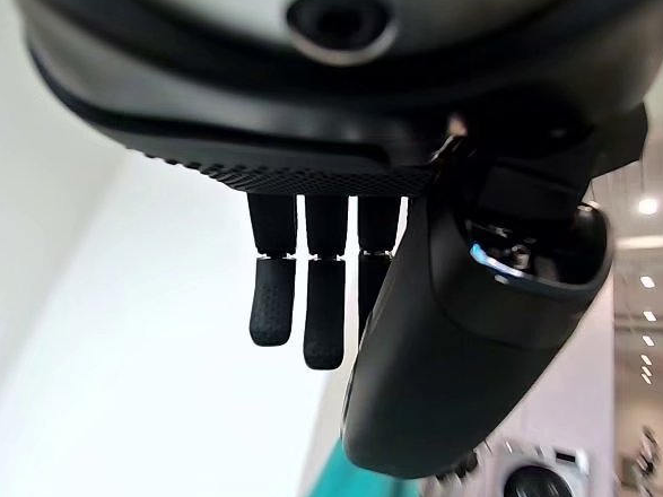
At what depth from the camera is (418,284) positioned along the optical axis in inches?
2.36

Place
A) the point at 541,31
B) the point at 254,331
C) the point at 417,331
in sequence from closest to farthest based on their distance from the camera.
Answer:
1. the point at 541,31
2. the point at 417,331
3. the point at 254,331

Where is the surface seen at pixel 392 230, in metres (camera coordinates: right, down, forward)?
(0.024, -0.007, 0.132)

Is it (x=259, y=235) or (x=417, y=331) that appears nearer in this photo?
(x=417, y=331)

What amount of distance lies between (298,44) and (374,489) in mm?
120

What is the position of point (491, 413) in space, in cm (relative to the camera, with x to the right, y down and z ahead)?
(3.2, 3.3, 6.6)

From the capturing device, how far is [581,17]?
3.9 centimetres

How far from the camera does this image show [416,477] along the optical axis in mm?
83

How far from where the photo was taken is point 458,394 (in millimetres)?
65

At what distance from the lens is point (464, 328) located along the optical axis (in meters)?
0.06

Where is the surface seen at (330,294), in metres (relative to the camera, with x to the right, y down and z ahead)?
(0.000, 0.019, 0.139)

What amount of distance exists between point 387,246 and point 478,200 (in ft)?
0.27

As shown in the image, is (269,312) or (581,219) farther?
(269,312)

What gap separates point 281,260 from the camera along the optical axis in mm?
138

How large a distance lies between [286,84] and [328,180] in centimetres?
2.6

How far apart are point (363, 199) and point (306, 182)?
5.4 centimetres

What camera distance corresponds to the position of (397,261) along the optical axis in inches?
2.65

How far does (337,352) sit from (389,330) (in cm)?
7.1

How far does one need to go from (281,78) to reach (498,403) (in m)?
0.07

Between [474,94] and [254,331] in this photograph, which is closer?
[474,94]

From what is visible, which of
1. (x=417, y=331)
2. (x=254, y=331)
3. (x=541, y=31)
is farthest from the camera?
(x=254, y=331)

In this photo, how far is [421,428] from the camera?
7.3 centimetres

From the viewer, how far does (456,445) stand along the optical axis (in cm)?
7.3
